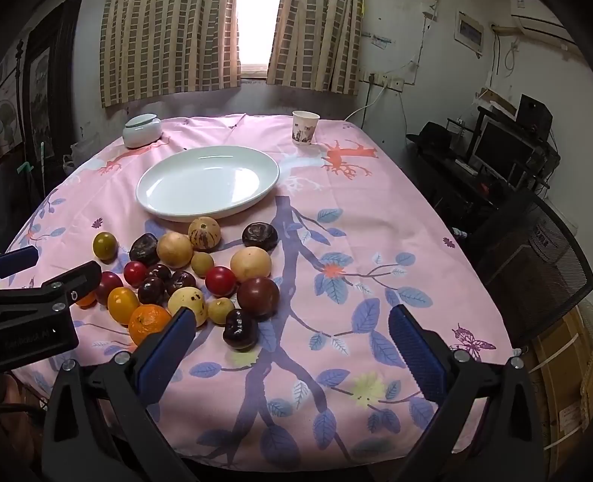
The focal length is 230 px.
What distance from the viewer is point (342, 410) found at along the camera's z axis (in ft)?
0.480

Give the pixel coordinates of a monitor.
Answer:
[503,147]

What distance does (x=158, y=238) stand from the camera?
0.923ft

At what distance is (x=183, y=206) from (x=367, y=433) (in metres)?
0.378

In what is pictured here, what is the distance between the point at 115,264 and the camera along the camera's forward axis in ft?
0.785

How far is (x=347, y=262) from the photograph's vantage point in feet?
0.925

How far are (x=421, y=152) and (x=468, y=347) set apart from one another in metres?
1.277

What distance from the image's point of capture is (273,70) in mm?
918

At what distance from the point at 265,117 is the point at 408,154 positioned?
3.398 ft

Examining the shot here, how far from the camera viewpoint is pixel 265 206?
0.354 m

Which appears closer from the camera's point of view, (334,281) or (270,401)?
(270,401)

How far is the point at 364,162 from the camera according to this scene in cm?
50.2

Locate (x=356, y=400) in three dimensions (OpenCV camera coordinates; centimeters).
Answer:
(4.9, 13.1, 15.3)

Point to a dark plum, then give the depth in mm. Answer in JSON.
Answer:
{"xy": [240, 329], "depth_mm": 182}

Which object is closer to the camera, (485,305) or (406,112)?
(485,305)

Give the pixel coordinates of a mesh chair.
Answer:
(533, 267)

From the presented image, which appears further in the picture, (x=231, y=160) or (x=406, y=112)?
(x=406, y=112)

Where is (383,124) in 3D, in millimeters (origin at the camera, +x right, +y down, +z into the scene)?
(529, -707, 1205)

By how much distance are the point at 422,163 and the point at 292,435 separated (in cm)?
131.6

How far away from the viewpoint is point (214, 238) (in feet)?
0.892
